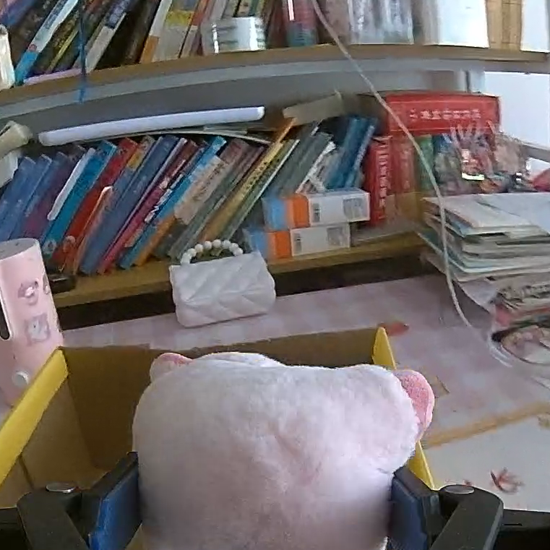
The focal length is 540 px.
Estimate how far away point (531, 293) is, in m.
0.603
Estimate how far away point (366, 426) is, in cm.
11.4
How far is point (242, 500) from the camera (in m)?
0.105
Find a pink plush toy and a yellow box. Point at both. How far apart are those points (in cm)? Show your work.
Pink plush toy: at (270, 463), depth ≈ 10.5 cm
Yellow box: at (69, 428), depth ≈ 39.2 cm
Difference across the image ≈ 15.3 cm
Depth difference = 39.2 - 10.5 = 28.7 cm
Total distance = √(difference across the image² + depth difference²) = √(15.3² + 28.7²) = 32.5 cm
